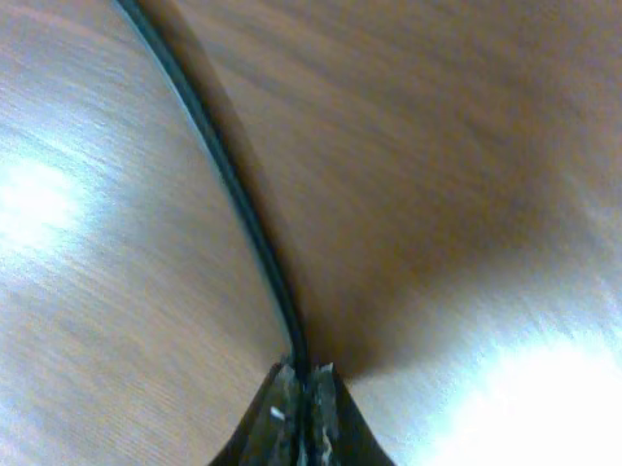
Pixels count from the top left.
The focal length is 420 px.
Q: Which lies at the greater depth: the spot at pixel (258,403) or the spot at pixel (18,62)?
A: the spot at pixel (18,62)
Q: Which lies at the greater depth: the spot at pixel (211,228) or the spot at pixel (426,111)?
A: the spot at pixel (211,228)
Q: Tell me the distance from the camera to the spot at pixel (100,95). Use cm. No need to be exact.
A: roughly 9 centimetres
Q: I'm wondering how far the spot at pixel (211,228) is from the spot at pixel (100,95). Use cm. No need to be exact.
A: roughly 4 centimetres
